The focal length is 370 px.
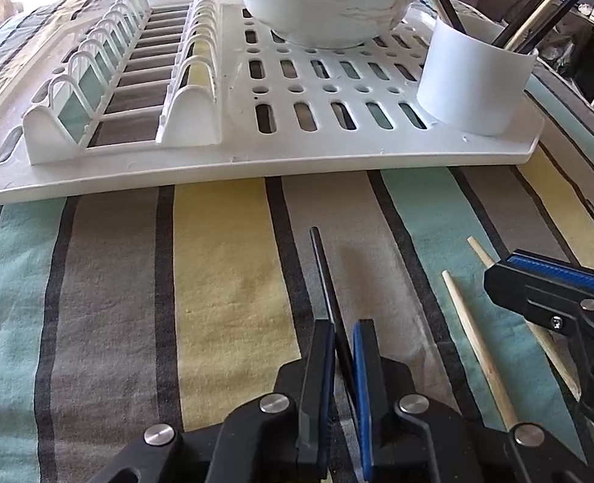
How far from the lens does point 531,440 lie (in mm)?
58

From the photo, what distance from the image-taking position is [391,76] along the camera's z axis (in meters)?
0.250

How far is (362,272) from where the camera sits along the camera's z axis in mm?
152

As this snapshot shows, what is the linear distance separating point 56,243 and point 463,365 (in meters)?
0.182

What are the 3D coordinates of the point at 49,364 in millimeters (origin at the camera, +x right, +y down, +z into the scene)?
(-96, 46, 114)

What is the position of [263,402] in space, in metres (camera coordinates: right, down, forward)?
(-0.009, 0.037, 0.081)

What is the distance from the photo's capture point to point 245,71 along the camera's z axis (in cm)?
23.5

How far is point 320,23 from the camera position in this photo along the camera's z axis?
0.233 meters

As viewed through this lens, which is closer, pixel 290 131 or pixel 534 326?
pixel 534 326

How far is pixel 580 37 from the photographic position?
103.9 centimetres

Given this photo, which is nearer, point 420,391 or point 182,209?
point 420,391

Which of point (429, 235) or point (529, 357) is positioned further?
point (429, 235)

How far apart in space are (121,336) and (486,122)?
22.4 centimetres

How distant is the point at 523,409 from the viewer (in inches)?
4.61

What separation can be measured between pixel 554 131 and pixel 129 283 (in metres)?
0.326

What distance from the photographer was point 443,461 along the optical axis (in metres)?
0.059

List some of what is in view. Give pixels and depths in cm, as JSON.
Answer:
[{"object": "black chopstick", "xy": [322, 275], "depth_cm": 14.7}]

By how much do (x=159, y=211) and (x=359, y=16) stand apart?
7.40 inches
